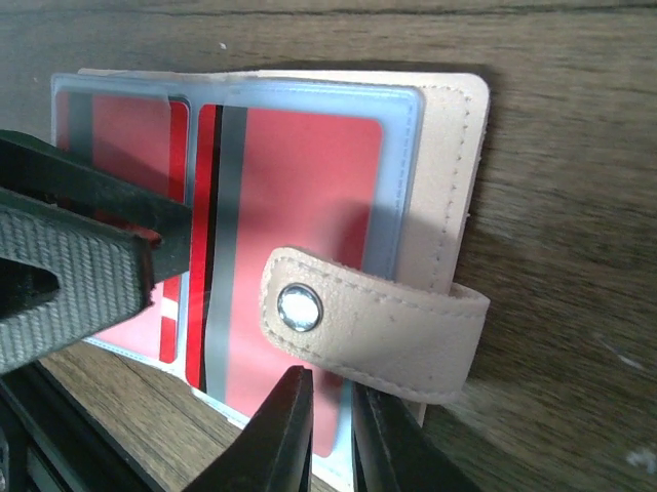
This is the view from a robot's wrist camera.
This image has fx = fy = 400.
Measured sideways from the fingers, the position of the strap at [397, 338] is 1 cm to the right.
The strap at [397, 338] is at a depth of 7 cm.
